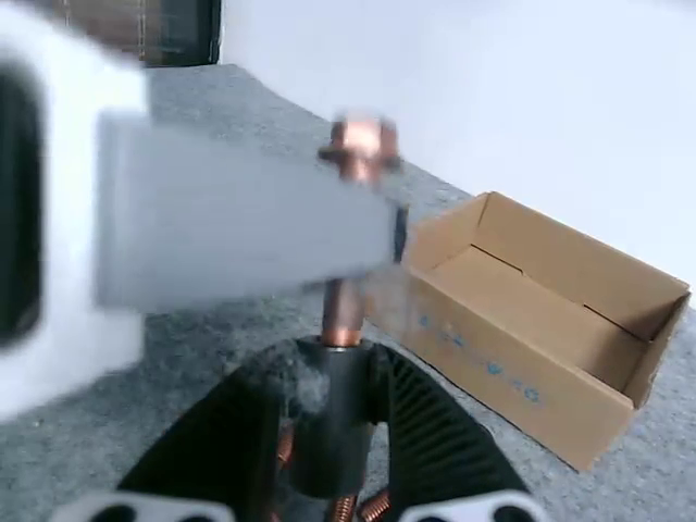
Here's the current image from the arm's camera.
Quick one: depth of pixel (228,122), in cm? I'd estimate 52.0 centimeters.
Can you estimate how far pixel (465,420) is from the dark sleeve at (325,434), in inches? Estimated: 1.3 inches.
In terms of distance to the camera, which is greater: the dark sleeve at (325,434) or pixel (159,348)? Pixel (159,348) is the more distant one.
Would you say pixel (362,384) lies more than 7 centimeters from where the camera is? yes
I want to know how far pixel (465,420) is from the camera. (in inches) About 3.8 inches from the camera.
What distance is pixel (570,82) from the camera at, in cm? Maybe 40.7 centimeters.
